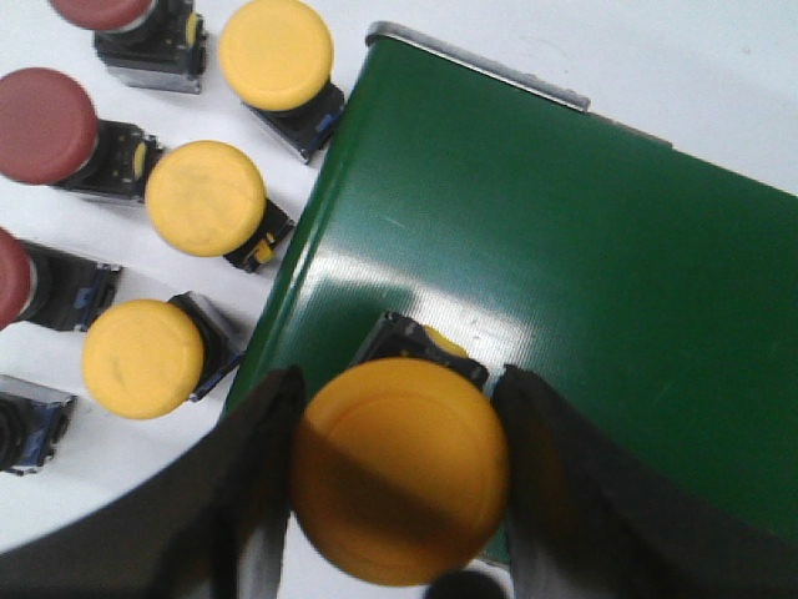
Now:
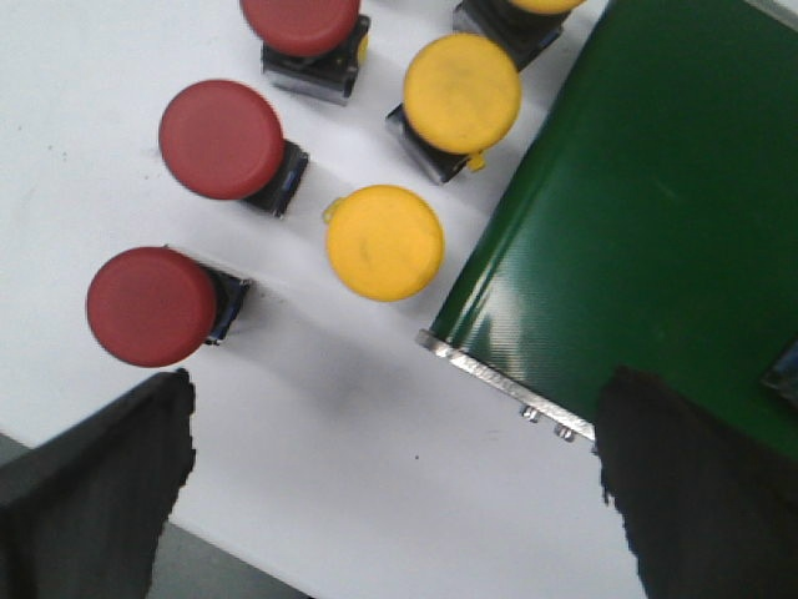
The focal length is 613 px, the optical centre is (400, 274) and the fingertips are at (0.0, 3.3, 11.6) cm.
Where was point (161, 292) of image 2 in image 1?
out of view
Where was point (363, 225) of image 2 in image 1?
[112, 347]
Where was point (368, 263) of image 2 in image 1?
[121, 383]
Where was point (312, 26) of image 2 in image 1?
[44, 158]
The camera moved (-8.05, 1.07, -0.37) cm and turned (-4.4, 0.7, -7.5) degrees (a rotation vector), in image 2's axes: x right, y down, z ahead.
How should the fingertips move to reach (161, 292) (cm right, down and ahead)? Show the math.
In image 1: out of view, so can't triangulate
Depth ≈ 19.2 cm
Right of the camera = (x - centre x) * depth / focal length = (161 - 400) * 19.2 / 613 = -7.5 cm
Down from the camera = (y - centre y) * depth / focal length = (292 - 274) * 19.2 / 613 = 0.6 cm
From the fingertips = (right, down, depth) - fingertips = (-7.5, 0.6, 19.2) - (0.0, 3.3, 11.6) = (-7.5, -2.7, 7.6) cm
Between the fingers? no
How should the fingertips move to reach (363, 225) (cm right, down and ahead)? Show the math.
In image 1: (112, 347)
Lens distortion: small
Corrected for the turn = (112, 347) rotated by (4.4, -0.7, 7.5) degrees = (100, 261)
Shift in x = 100 - 363 = -263 px
Pixels from centre = 100 - 400 = -300 px
Depth = (focal length * move right - pixels from centre * move ahead) / shift = (613 * (-8.05) - (-300) * (-0.37)) / (-263) = (-4934.65 - 111) / (-263) = -5045.65 / (-263) = 19.2 cm
Right of the camera = (x - centre x) * depth / focal length = (363 - 400) * 19.2 / 613 = -1.2 cm
Down from the camera = (y - centre y) * depth / focal length = (225 - 274) * 19.2 / 613 = -1.5 cm
From the fingertips = (right, down, depth) - fingertips = (-1.2, -1.5, 19.2) - (0.0, 3.3, 11.6) = (-1.2, -4.8, 7.6) cm
Between the fingers? no
